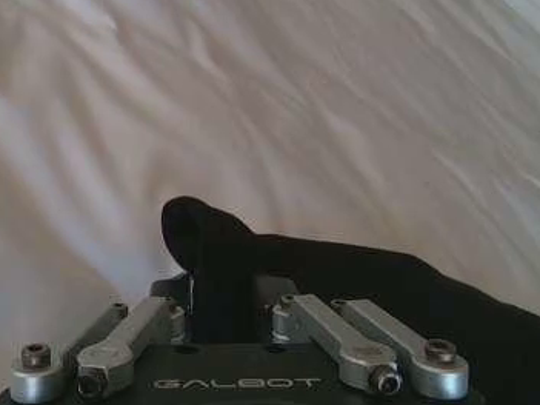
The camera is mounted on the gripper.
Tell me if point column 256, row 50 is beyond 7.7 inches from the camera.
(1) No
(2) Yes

(2) Yes

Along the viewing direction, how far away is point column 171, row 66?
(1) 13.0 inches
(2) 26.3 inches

(1) 13.0 inches

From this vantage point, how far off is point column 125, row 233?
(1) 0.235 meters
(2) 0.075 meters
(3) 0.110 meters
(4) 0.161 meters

(1) 0.235 meters

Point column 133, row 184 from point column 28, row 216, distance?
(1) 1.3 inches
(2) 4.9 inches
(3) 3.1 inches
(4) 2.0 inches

(4) 2.0 inches

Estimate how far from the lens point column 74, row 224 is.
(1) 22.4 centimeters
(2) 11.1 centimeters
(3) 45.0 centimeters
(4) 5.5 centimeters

(1) 22.4 centimeters

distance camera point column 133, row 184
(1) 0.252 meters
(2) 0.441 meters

(1) 0.252 meters

